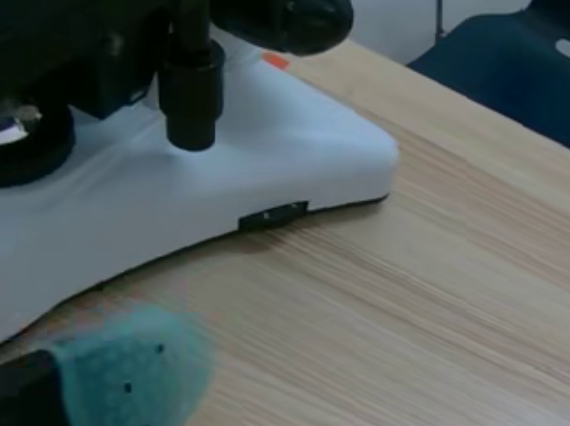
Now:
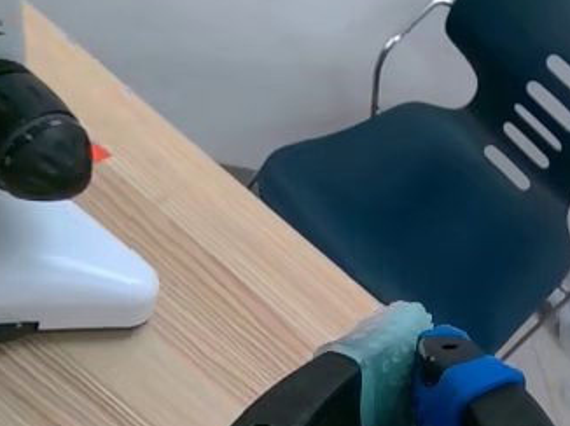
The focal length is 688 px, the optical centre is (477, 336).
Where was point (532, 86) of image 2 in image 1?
out of view
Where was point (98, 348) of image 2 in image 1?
[357, 226]
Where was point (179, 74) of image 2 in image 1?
hidden
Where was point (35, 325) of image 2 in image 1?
[305, 205]
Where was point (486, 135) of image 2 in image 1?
[555, 29]
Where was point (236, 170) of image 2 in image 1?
hidden
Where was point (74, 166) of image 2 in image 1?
[344, 5]
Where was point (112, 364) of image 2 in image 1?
[374, 237]
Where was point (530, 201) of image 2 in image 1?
out of view
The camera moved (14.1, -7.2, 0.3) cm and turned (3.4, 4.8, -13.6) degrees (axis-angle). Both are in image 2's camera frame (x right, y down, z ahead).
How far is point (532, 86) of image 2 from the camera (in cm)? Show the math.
In image 1: out of view, so can't triangulate
Estimated depth ~ 115.6 cm
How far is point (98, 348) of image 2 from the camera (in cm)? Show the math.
In image 1: (357, 226)
Lens distortion: small
Corrected for the turn = (357, 226) rotated by (-3.4, -4.8, 13.6) degrees = (323, 234)
Shift in x = 323 - 98 = 225 px
Pixels from centre = 323 - 477 = -154 px
Depth = (focal length * move right - pixels from centre * move ahead) / shift = (688 * 14.1 - (-154) * 0.3) / 225 = (9700.8 - (-46.2)) / 225 = 9747 / 225 = 43.3 cm
